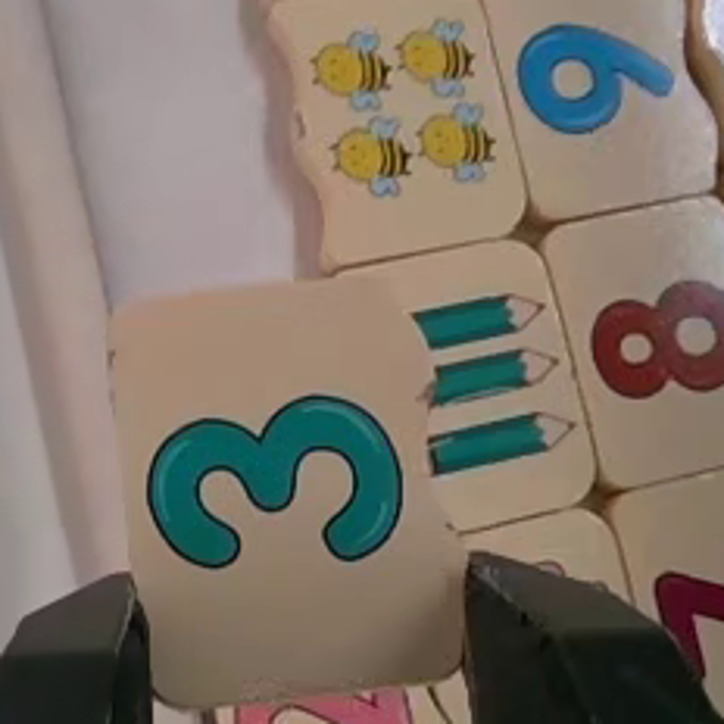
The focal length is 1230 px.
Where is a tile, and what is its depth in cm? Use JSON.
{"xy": [298, 557], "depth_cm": 9.7}
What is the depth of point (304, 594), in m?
0.096
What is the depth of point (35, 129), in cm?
15.5
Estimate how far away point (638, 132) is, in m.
0.162
